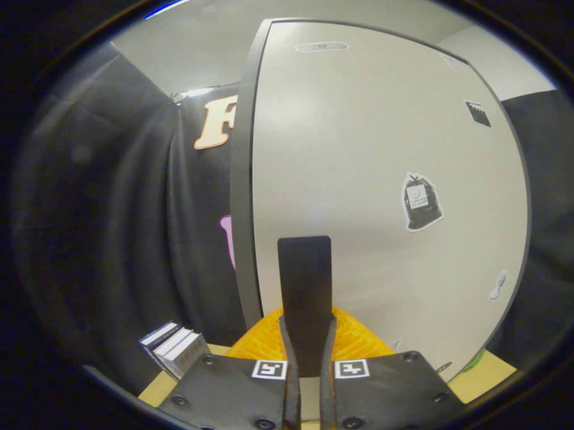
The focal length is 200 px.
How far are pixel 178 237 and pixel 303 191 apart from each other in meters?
0.72

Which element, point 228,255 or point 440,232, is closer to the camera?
point 440,232

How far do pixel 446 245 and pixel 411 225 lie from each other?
44 millimetres

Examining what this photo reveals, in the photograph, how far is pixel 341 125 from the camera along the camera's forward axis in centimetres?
13.2

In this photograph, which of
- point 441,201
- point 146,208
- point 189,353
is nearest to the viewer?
point 441,201

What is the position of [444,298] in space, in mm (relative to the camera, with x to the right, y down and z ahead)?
(142, 88, 129)

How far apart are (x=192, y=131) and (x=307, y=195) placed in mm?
883

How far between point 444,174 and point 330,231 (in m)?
0.11

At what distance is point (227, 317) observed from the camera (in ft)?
2.17

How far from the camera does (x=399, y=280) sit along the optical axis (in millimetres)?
131

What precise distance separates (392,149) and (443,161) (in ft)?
0.17

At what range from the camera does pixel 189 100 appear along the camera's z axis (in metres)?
0.80

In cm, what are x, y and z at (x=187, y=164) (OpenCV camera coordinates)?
(-41.6, -24.1, 74.7)

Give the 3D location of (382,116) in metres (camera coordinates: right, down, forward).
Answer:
(0.072, -0.091, 0.131)

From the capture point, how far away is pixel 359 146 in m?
0.13

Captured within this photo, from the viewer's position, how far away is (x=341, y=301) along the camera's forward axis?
0.13m

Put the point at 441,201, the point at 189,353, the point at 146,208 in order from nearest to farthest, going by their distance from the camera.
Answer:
the point at 441,201
the point at 189,353
the point at 146,208

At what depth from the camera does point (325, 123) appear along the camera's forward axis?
0.434 ft

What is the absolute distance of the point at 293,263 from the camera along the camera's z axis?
103mm

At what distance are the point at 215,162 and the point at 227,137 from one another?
12.8 cm

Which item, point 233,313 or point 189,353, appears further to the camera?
point 233,313

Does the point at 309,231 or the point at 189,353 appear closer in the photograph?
the point at 309,231

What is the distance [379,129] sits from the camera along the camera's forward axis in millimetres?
131
